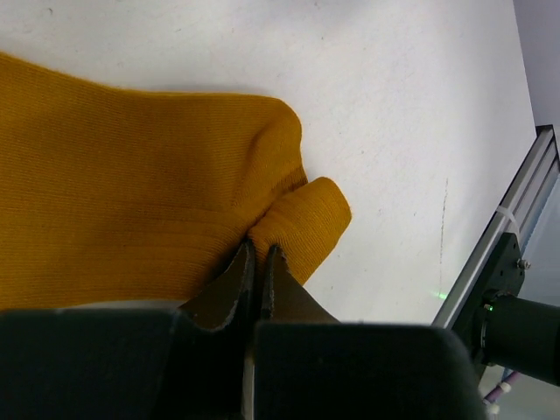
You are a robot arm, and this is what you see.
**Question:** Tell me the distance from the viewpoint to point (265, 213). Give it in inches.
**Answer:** Approximately 6 inches.

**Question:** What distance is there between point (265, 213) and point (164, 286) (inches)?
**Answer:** Approximately 2 inches.

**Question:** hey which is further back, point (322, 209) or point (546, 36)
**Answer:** Point (546, 36).

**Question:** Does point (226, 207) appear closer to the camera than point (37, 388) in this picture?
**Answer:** No.

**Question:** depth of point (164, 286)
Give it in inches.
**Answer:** Approximately 5 inches.

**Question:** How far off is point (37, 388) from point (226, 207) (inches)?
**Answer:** Approximately 5 inches.

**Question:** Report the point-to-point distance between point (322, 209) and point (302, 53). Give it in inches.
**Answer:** Approximately 3 inches.

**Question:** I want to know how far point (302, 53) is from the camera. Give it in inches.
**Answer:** Approximately 7 inches.

